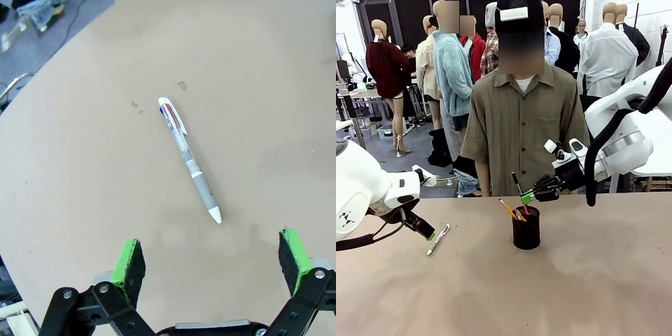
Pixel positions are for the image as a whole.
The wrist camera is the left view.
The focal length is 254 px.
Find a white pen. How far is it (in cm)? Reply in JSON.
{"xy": [189, 159], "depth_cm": 24.7}
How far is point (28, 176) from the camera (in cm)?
29.1
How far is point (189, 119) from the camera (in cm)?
25.9
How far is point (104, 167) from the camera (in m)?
0.271
